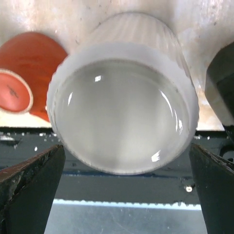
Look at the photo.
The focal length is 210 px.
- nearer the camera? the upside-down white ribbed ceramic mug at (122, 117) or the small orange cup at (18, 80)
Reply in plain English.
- Measured from the camera, the closer of the upside-down white ribbed ceramic mug at (122, 117) and the small orange cup at (18, 80) is the upside-down white ribbed ceramic mug.
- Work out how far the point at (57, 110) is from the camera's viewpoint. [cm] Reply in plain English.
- Measured from the camera, the point at (57, 110) is 11.3 cm away.
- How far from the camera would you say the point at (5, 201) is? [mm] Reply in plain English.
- The point at (5, 201) has a depth from the camera of 82 mm.
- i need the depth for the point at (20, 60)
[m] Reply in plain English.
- The point at (20, 60) sits 0.160 m from the camera.
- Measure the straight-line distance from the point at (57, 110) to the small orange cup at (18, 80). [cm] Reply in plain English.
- The estimated distance from the small orange cup at (18, 80) to the point at (57, 110) is 6.1 cm.
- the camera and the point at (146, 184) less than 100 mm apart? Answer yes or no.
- no
